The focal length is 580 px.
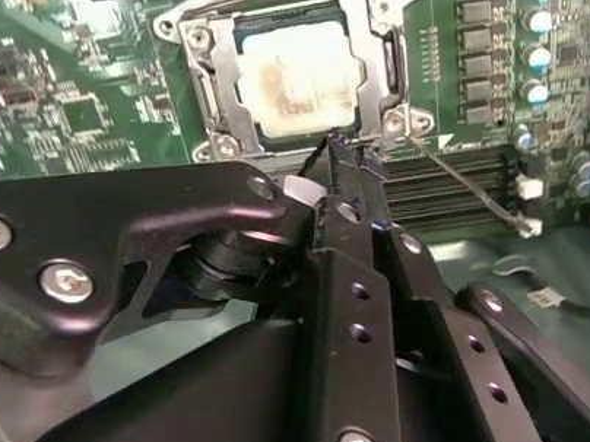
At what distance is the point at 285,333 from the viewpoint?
0.279 ft

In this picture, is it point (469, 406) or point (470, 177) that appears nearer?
point (469, 406)

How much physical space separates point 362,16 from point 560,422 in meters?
0.157

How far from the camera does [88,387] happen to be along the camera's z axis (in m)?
0.072

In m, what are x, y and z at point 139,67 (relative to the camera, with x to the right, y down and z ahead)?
(-0.062, -0.061, 0.228)

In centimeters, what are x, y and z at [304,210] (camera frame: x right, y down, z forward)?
(0.2, -0.2, 12.5)

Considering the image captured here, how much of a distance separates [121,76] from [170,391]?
0.188 m

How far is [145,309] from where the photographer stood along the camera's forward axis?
0.325 feet

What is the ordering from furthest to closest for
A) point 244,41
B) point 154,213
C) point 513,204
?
1. point 513,204
2. point 244,41
3. point 154,213

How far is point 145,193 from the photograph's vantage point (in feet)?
0.303

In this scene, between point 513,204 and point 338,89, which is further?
point 513,204

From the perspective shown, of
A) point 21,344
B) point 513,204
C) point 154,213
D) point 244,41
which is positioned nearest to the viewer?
point 21,344

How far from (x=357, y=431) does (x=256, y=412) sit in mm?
13

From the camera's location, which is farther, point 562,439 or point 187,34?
point 187,34

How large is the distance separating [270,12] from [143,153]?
8.3 centimetres

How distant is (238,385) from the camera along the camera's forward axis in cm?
7.2

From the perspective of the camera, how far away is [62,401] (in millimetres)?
69

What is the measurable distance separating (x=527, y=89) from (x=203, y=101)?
12.8 cm

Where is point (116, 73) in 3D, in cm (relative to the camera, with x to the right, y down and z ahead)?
(-7.1, -5.9, 23.0)

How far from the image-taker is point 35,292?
0.066 metres

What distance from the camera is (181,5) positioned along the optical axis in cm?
21.4

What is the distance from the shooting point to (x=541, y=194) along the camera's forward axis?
0.776ft

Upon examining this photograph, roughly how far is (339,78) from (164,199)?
0.143m
